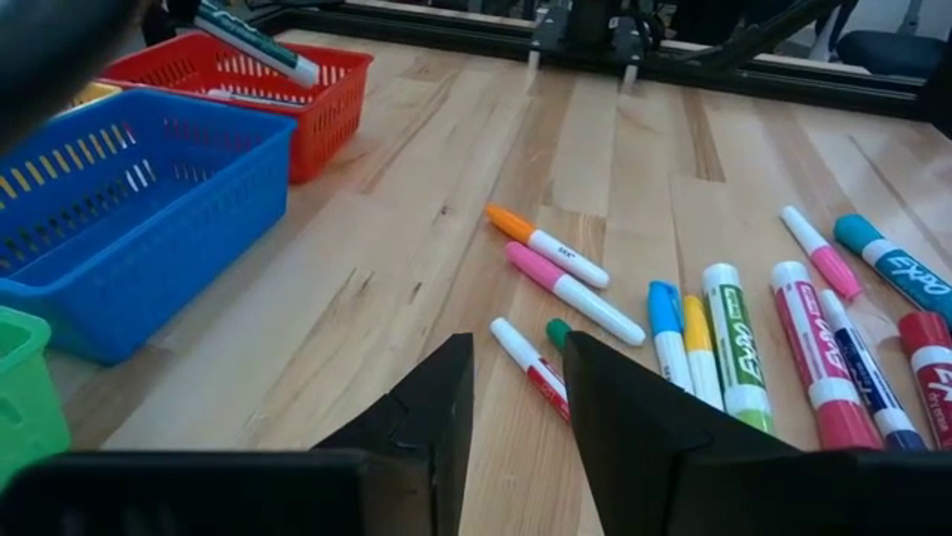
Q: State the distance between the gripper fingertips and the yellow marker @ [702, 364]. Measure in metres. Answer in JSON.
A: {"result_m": 0.136}
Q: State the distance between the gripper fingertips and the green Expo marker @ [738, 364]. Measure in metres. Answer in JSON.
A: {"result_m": 0.141}
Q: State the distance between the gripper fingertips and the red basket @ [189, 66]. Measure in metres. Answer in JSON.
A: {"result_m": 0.393}
